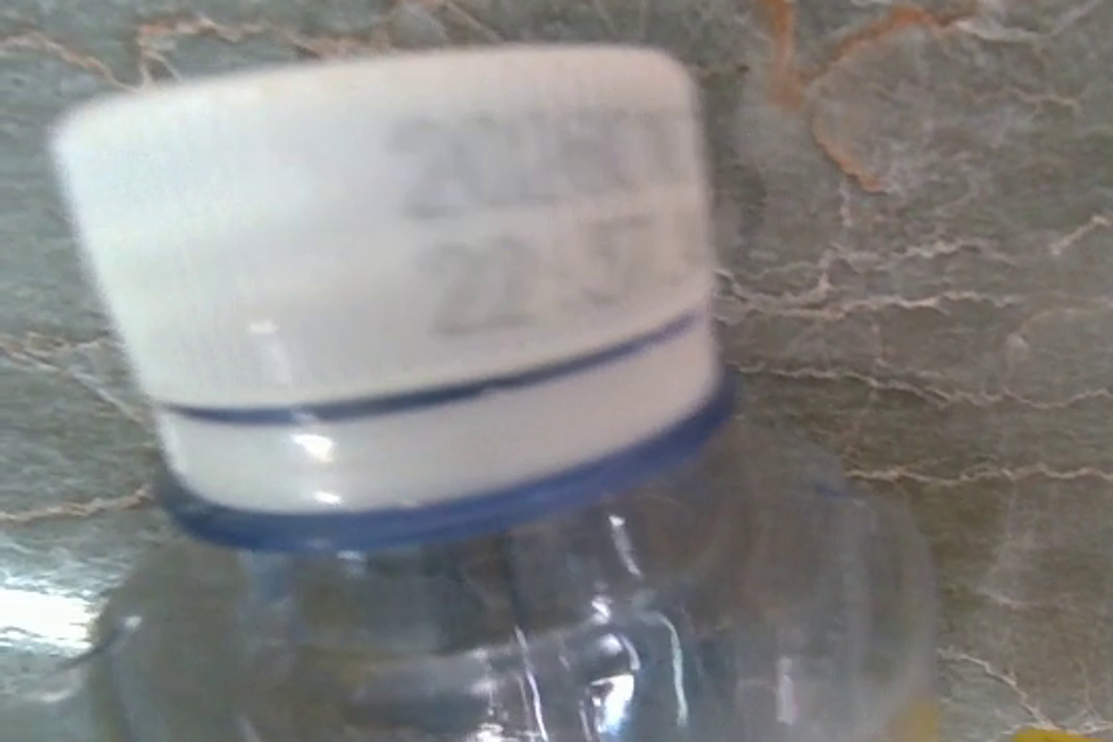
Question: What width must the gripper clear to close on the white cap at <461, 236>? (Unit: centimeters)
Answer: 4 centimeters

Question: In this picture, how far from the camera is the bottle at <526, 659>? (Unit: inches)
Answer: 3 inches

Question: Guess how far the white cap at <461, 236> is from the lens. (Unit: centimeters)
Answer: 7 centimeters

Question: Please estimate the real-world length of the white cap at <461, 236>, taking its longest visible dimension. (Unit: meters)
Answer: 0.05 meters

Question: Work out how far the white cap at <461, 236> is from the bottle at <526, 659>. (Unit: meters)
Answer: 0.04 meters

